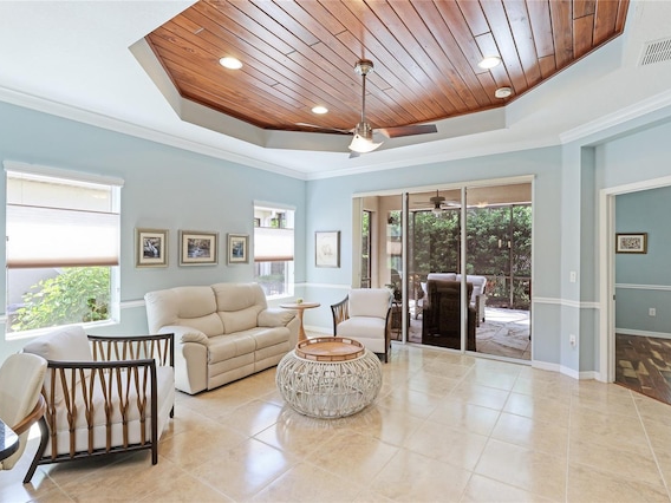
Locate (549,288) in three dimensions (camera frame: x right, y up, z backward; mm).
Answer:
(2653, -459, -4283)

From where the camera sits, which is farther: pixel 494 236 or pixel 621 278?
pixel 621 278

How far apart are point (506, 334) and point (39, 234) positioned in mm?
5428

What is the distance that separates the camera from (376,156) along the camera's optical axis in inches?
203

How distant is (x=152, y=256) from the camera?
14.0ft

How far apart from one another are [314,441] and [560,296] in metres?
3.36

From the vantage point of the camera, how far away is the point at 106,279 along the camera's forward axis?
3.99 metres

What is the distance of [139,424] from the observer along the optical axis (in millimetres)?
2463

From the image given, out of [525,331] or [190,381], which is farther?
[525,331]

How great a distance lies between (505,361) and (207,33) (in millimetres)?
4756

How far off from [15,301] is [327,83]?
3.47 meters

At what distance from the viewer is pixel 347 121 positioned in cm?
437

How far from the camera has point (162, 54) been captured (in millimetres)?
2931

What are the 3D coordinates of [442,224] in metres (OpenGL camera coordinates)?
(1.58, 0.39, -5.19)

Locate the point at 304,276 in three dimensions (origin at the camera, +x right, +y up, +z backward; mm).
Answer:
(-553, -460, -6499)

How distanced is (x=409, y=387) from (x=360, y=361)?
90 cm

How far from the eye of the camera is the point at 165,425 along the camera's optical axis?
2950 millimetres

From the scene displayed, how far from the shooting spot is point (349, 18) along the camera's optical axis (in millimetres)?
2359

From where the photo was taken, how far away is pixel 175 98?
3630 millimetres

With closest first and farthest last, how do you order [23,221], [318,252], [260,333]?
[23,221], [260,333], [318,252]

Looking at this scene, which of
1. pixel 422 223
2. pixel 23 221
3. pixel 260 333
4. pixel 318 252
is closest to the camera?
pixel 23 221

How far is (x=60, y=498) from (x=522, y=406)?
350cm

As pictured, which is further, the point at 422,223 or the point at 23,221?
the point at 422,223
